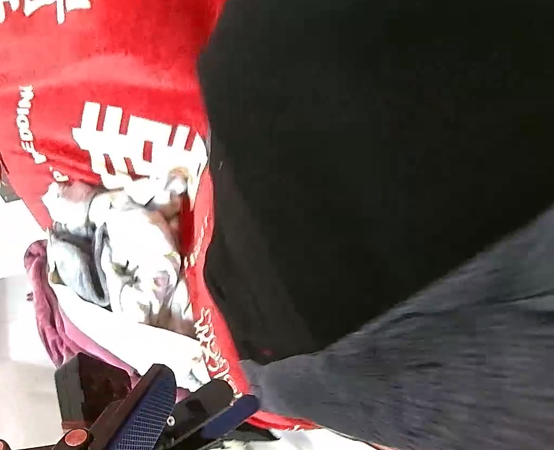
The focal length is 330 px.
**Estimate how far from the lens pixel 153,237 is. Roughly is fine.**
63 centimetres or so.

**Find which of pixel 58,175 and pixel 422,432 lies farther from the camera.**
Pixel 58,175 is more distant.

**Say which is more distant from the camera: pixel 467,440 or pixel 334,380.**
The farther one is pixel 334,380.

**How far is pixel 116,141 from me, looking through this camera? Roughly is fine.**
Its depth is about 60 centimetres.

**Looking at this photo, what's the depth of pixel 129,308? Roughly is fine.**
Roughly 61 centimetres from the viewpoint.

**In the actual world, pixel 153,237 is how far from pixel 116,141? Roughly is fine.**
Around 21 centimetres, point to point.

**how far is it pixel 129,308 to pixel 334,380
Roughly is fine.**
approx 58 centimetres

**How far is pixel 467,440 from pixel 422,432? Roughly is fine.**
That's roughly 2 centimetres.

